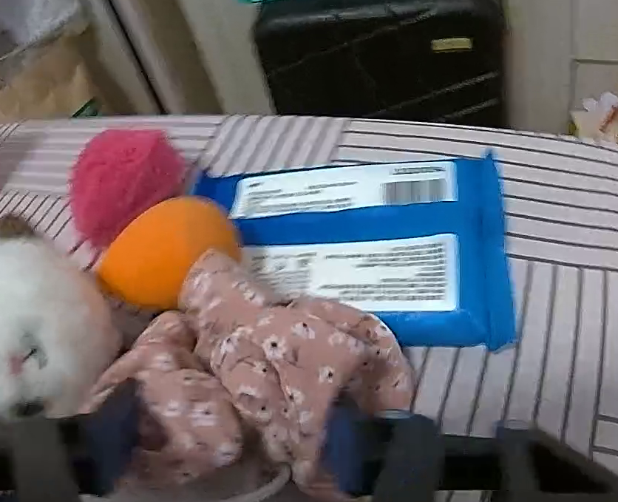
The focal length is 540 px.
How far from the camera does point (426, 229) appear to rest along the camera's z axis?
19.5 cm

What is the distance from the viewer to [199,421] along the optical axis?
11.9 cm

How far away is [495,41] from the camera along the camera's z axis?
0.669 metres

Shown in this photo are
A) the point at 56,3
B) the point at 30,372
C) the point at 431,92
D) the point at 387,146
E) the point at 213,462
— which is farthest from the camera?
the point at 56,3

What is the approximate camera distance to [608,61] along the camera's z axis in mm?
841

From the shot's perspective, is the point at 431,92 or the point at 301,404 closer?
the point at 301,404

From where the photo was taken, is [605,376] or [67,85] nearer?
[605,376]

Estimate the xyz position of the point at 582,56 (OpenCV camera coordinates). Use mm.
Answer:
(497, -341, 853)

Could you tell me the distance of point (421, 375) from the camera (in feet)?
0.579

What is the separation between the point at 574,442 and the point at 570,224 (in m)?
0.092

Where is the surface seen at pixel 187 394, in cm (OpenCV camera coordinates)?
(-2.8, 3.4, 12.4)

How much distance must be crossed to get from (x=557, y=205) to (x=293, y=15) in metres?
0.592

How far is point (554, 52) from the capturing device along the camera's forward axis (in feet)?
2.838

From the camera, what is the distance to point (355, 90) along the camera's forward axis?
0.758 meters

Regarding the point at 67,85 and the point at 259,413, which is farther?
the point at 67,85

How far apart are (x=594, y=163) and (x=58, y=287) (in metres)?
0.226

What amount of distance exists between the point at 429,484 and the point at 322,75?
28.83 inches

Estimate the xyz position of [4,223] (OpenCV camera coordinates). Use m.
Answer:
(-0.099, -0.010, 0.161)

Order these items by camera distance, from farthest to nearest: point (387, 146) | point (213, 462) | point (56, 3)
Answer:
point (56, 3), point (387, 146), point (213, 462)

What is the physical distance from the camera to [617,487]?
0.068m

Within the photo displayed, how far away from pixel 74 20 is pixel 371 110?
774 mm

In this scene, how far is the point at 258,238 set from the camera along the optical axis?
0.706 ft

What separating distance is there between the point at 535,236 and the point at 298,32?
0.590 metres
